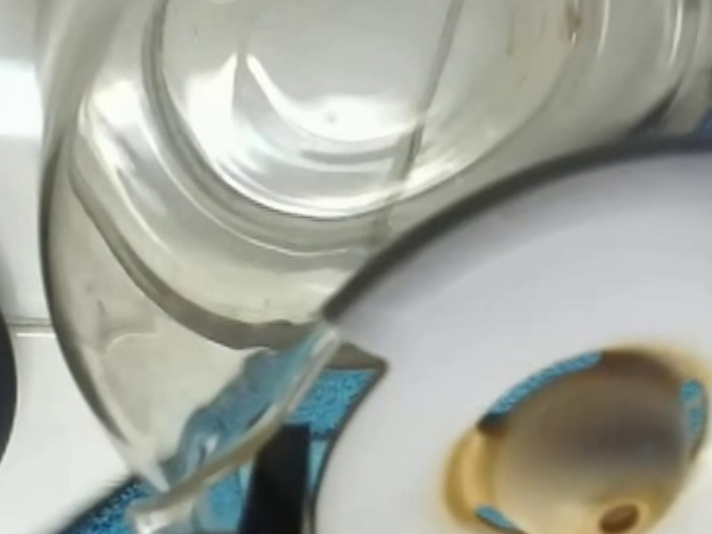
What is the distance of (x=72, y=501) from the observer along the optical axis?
333 millimetres

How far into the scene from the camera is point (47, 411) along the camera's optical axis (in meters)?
0.313

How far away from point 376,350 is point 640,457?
0.148 ft

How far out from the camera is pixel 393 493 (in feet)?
0.531

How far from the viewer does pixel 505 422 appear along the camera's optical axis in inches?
6.35

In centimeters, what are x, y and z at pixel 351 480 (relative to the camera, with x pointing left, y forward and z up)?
(0.1, 15.7, -2.9)

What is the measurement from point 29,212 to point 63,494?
9.4 centimetres

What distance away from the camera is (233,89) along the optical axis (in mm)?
261

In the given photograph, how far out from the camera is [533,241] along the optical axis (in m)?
0.143

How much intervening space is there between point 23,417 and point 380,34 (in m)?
0.139

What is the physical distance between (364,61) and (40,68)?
0.232ft

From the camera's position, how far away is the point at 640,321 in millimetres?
155

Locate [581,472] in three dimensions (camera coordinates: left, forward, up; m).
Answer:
(-0.032, 0.165, -0.029)

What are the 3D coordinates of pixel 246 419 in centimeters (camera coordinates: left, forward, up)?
(1.6, 16.9, -2.2)

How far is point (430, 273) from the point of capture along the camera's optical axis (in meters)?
0.143

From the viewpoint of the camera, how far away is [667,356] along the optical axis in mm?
160
